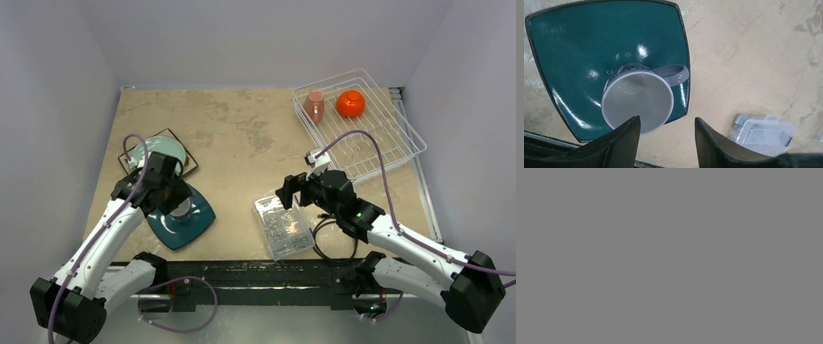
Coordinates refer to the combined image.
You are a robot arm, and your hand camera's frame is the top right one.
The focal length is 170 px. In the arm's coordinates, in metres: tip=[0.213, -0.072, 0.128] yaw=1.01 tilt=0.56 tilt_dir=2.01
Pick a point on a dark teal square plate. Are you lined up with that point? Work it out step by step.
Dark teal square plate: at (569, 57)
Where the gripper would land: (655, 99)
Offset right in the image ≈ -0.092 m
Offset up in the image ≈ 0.043 m
Image right, in the arm's axes = (cos(yaw), sin(yaw)) = (cos(1.01), sin(1.01)) = (0.532, 0.847)
Image up, in the arm's axes = (-sin(yaw), cos(yaw)) = (-0.847, 0.532)
Move = offset right · image right + offset up · image up = -0.092 · (0.532, 0.847) + 0.043 · (-0.847, 0.532) = (-0.085, -0.055) m
New position = tip + move = (0.213, -0.072) + (-0.085, -0.055) = (0.128, -0.127) m
Length of the move = √((-0.085)² + (-0.055)²) = 0.101 m
Lined up (within 0.02 m)? 0.101 ≥ 0.02, so no
